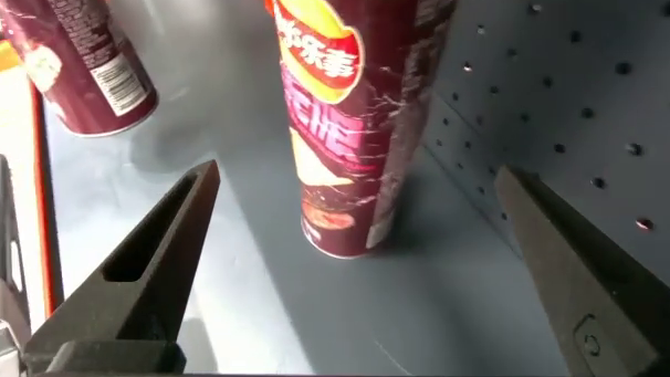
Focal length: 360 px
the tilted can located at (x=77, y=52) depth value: 21.3 cm
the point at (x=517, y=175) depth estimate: 10.9 cm
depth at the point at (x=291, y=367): 22.4 cm
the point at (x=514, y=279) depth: 24.7 cm
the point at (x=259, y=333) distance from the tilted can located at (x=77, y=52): 20.7 cm
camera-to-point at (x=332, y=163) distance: 16.5 cm
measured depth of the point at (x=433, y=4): 10.8 cm
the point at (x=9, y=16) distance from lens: 19.3 cm
